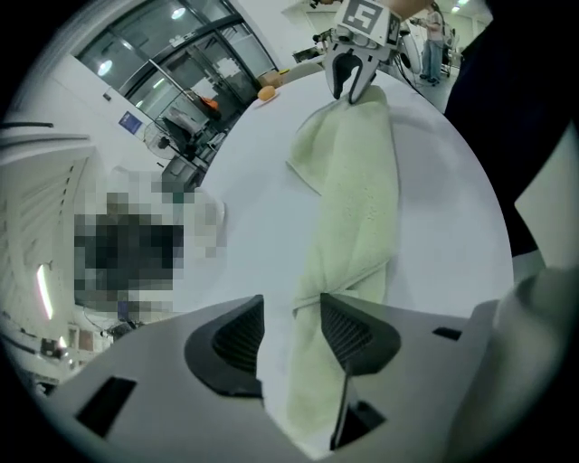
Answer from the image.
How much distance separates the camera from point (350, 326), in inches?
2.7
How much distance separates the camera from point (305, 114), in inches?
11.6
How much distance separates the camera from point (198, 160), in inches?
96.1
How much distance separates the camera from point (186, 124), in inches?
74.1
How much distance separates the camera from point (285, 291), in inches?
6.4
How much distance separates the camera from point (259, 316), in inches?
3.9
